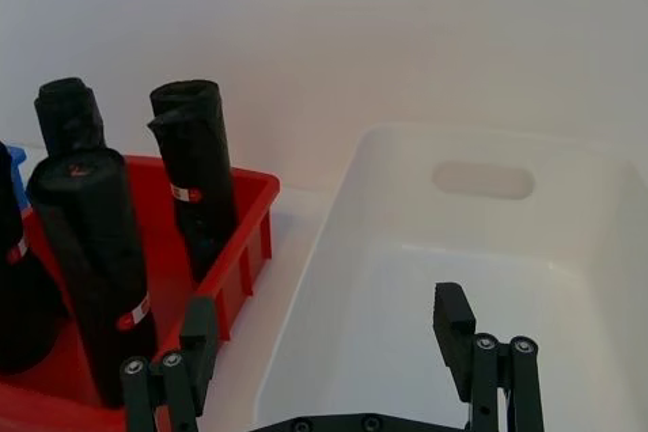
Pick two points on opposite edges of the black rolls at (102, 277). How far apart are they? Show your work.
Real size ≈ 4.0 cm
Edges: (66, 285), (144, 269)
Size in the image = √((144 − 66)² + (285 − 269)²) = 80 px
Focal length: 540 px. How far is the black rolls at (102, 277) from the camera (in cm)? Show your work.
Depth = focal length × real size ÷ size in the image = 540 × 4.0 ÷ 80 = 27.0 cm
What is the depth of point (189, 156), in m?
0.368
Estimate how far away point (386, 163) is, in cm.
43.6
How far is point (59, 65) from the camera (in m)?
0.577
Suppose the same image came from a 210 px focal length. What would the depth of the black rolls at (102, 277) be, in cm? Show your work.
Depth = focal length × real size ÷ size in the image = 210 × 4.0 ÷ 80 = 10.5 cm
